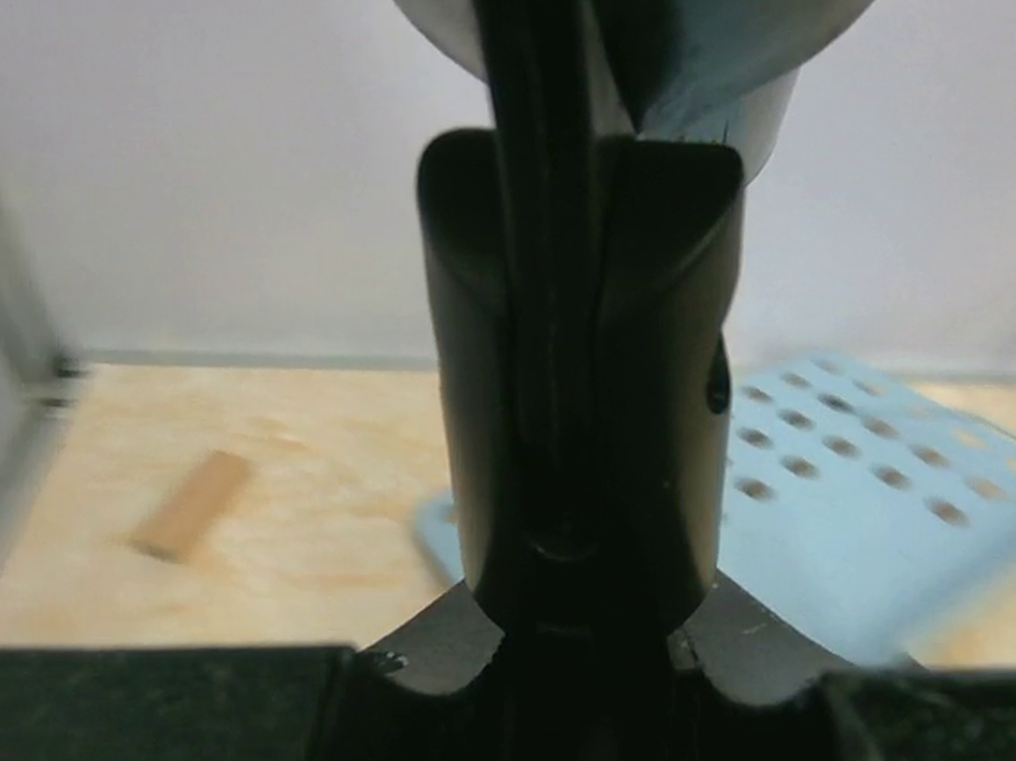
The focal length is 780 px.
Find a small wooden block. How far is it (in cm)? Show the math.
Pixel: (172, 530)
Edges: (150, 554), (242, 458)
Size in the image = √((242 − 150)² + (554 − 458)²) = 133 px
Actual size ≈ 7.9 cm
Depth = focal length × actual size / size in the image = 780 × 7.9 / 133 = 46.3 cm
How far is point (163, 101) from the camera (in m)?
0.460
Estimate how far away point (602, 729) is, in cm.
8.4
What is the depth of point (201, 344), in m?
0.584
